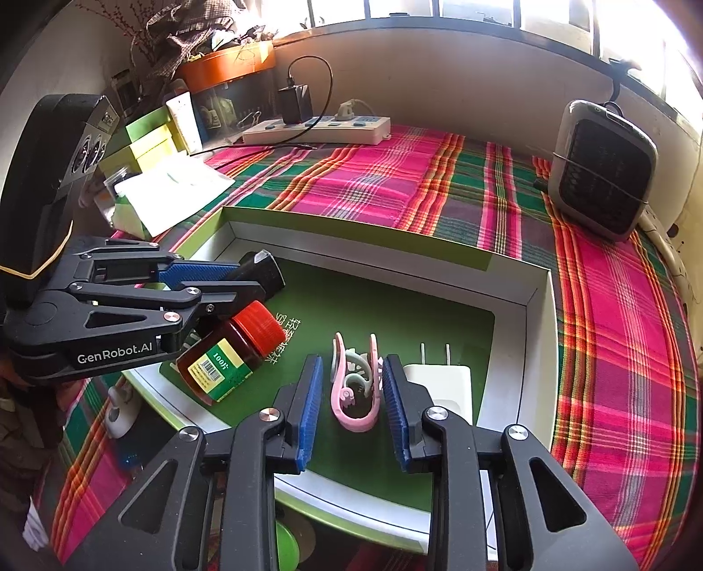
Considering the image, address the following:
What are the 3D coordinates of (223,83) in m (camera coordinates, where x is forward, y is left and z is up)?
(0.394, 0.269, 0.448)

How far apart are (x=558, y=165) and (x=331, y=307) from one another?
26.9 cm

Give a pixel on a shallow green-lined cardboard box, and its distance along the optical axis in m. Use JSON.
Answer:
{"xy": [519, 268], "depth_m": 0.133}

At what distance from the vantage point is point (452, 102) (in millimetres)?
363

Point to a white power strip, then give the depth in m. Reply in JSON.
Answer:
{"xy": [321, 128], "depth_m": 0.350}

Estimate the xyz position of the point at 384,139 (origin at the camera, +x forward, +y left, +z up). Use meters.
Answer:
(0.352, -0.051, 0.230)

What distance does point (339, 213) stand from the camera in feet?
0.762

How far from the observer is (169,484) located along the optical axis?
4.7 cm

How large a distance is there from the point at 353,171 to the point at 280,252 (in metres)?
0.148

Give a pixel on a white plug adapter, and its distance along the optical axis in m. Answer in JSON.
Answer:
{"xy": [440, 382], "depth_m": 0.110}

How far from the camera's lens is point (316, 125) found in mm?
356

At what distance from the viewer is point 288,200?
0.258 m

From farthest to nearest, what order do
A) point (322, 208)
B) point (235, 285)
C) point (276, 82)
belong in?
1. point (276, 82)
2. point (322, 208)
3. point (235, 285)

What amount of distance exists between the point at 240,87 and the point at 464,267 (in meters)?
0.619

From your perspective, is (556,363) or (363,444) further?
(363,444)

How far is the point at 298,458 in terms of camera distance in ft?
0.216

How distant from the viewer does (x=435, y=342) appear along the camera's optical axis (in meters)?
0.145

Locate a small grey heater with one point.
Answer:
(602, 167)

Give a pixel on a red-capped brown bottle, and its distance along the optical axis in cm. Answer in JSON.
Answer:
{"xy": [229, 352], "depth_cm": 12.3}

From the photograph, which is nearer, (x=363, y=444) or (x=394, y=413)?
(x=394, y=413)

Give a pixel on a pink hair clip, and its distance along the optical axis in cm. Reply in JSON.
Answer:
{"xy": [354, 387], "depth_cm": 12.8}

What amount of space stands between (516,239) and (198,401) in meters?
0.263

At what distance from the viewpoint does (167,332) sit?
87 mm
